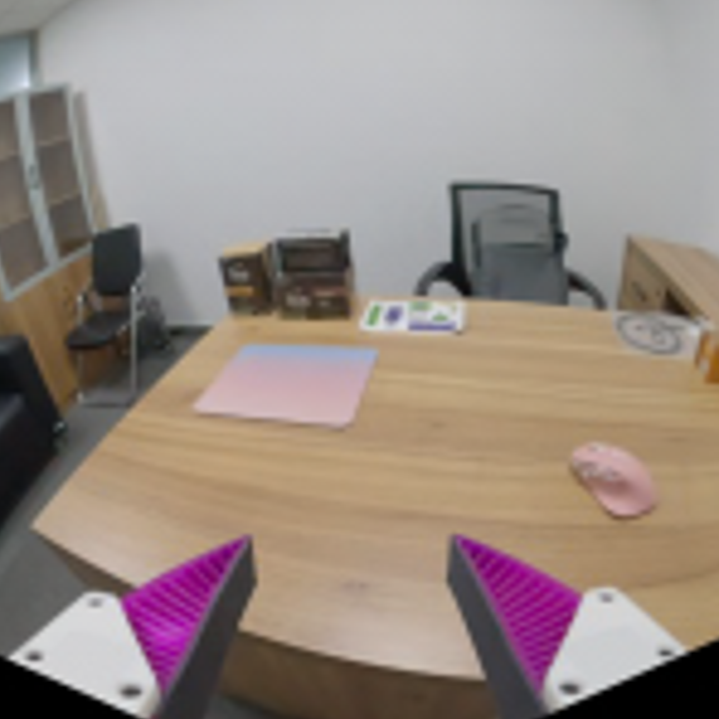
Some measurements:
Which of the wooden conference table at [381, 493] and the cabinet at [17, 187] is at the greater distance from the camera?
cabinet
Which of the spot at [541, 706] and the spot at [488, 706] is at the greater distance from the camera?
spot at [488, 706]
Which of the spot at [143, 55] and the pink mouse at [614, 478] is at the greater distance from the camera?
spot at [143, 55]
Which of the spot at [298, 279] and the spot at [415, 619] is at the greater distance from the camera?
spot at [298, 279]
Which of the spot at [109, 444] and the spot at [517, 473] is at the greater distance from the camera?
spot at [109, 444]
